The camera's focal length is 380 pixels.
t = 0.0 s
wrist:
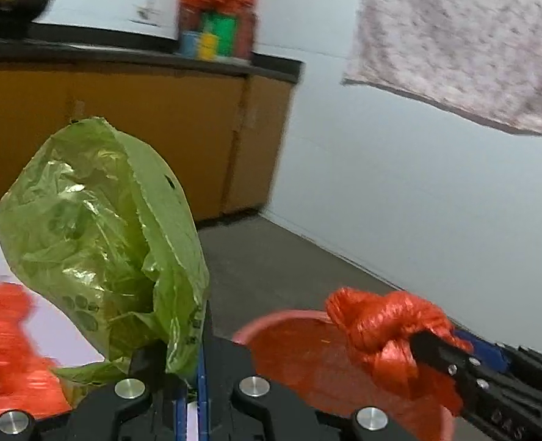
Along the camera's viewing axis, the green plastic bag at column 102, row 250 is ten centimetres out.
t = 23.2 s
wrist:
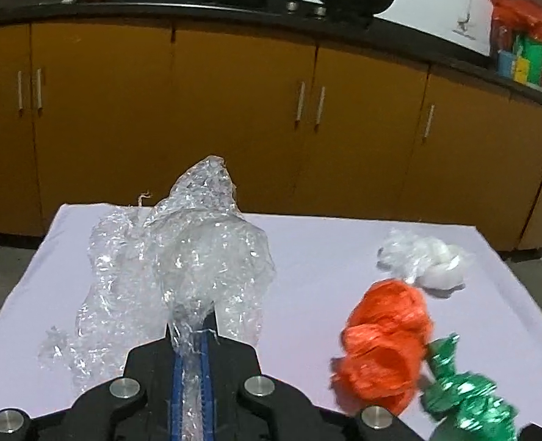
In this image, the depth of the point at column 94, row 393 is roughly seven centimetres.
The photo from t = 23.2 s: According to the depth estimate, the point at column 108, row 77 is eighty-five centimetres from the camera.
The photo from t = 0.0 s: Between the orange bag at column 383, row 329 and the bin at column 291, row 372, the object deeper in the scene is the bin.
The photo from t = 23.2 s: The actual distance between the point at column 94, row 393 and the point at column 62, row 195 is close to one hundred eight centimetres.
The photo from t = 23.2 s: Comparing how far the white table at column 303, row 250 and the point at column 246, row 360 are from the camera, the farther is the white table at column 303, row 250.
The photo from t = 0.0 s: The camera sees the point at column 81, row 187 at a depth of ten centimetres.
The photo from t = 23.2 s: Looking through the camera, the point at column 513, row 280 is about forty-one centimetres away.
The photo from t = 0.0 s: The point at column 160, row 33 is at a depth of one hundred seventy-two centimetres.
